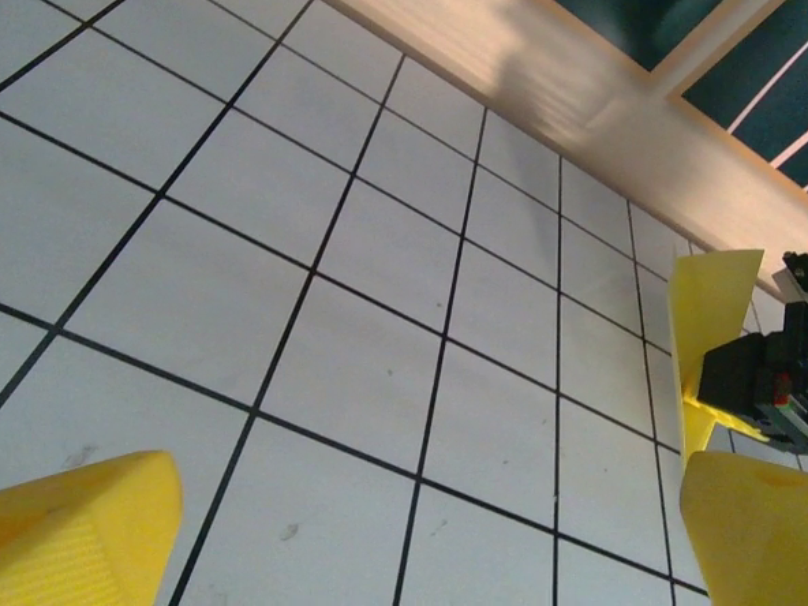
[request] What forward distance along the gripper's axis separates the fingertips from the paper plane at 711,314?
[A] 13.2 centimeters
[B] 26.5 centimeters
[reply] [B]
[request] Is the paper plane at 711,314 left or right of the robot hand?
[A] right
[B] left
[reply] [A]
